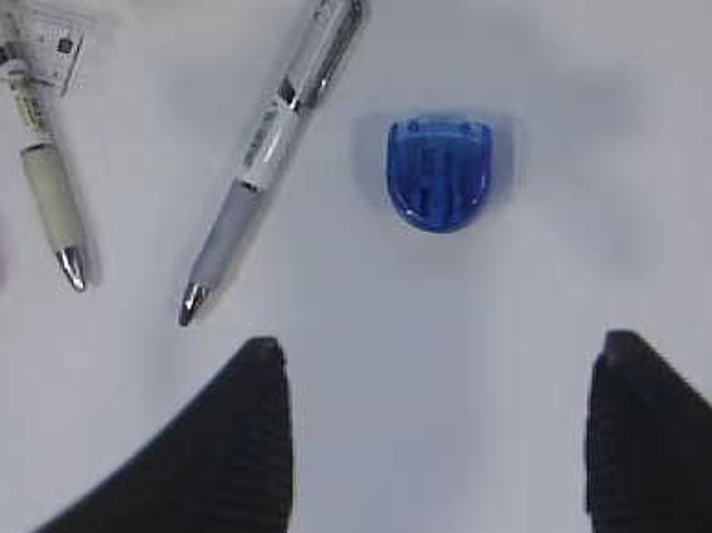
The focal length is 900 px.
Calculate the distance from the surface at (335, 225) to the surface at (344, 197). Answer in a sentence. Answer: It's about 11 millimetres.
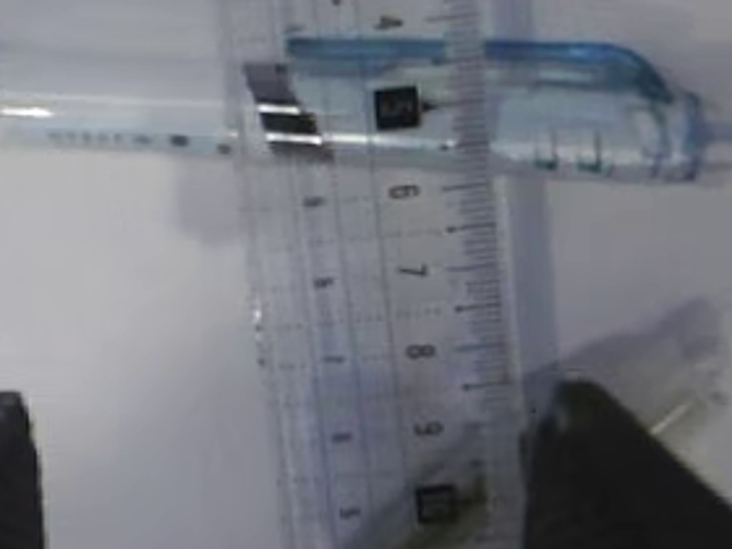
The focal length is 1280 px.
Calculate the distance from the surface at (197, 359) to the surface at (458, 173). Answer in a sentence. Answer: It's about 43 millimetres.
